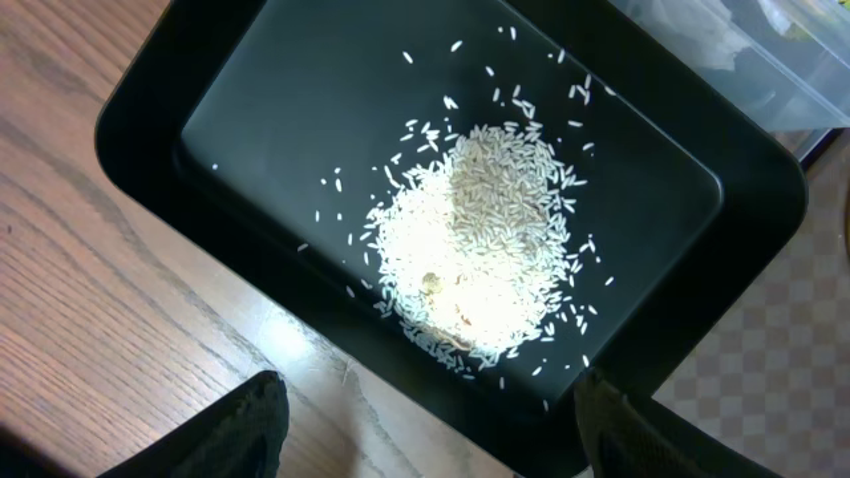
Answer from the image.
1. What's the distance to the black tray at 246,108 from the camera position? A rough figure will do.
~22 cm
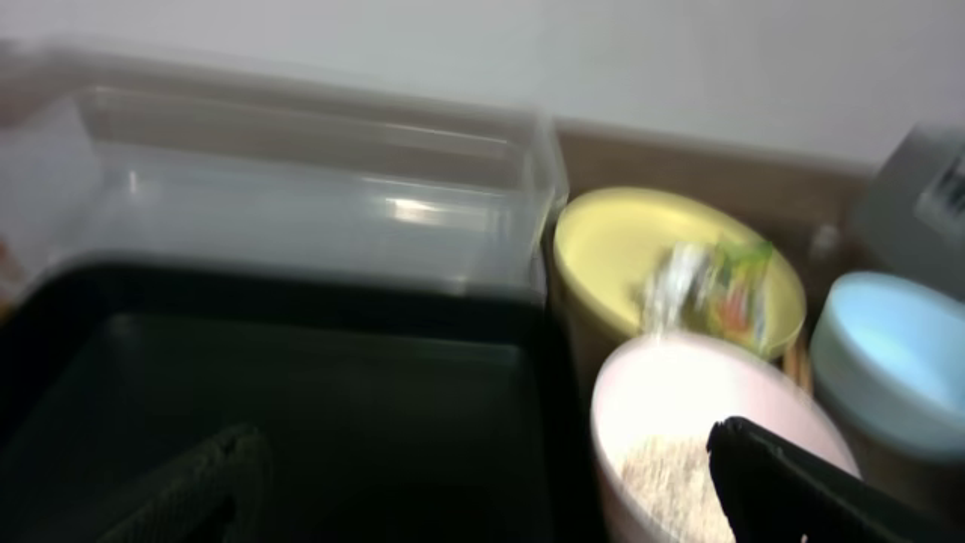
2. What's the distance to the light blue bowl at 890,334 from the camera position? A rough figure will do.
~34 cm
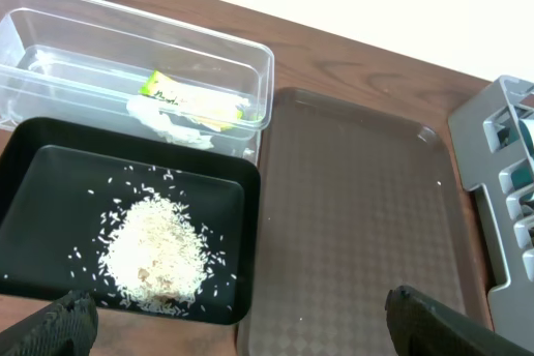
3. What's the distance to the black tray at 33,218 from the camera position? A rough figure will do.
~35 cm
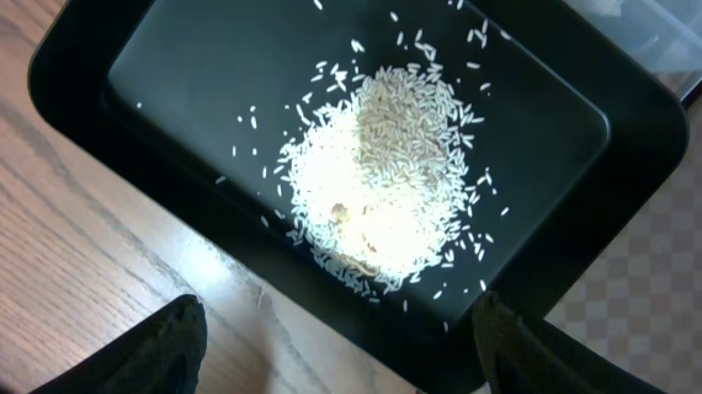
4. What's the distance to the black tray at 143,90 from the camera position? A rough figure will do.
~22 cm
